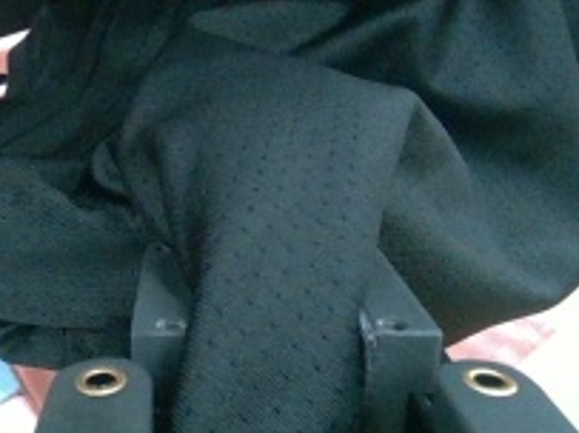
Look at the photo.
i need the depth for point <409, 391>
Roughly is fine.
Approximately 7 centimeters.

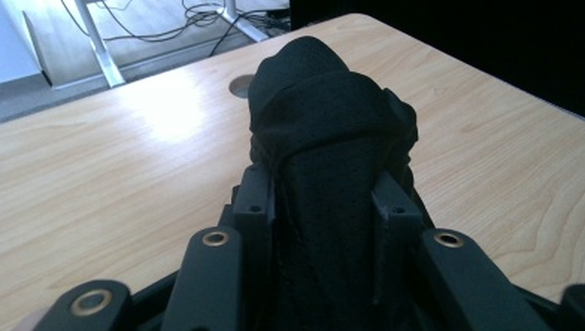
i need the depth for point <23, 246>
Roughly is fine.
Approximately 23 centimeters.

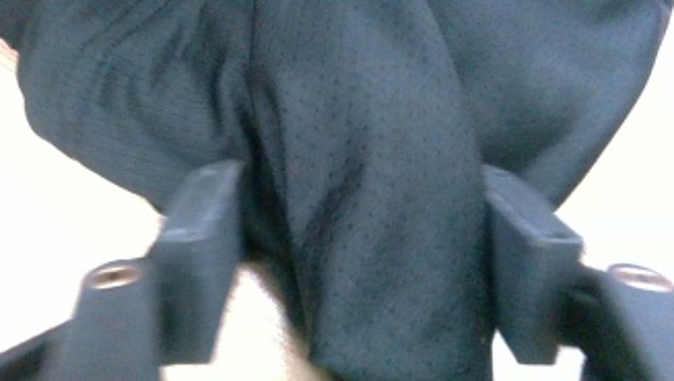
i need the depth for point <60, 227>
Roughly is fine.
Approximately 11 centimeters.

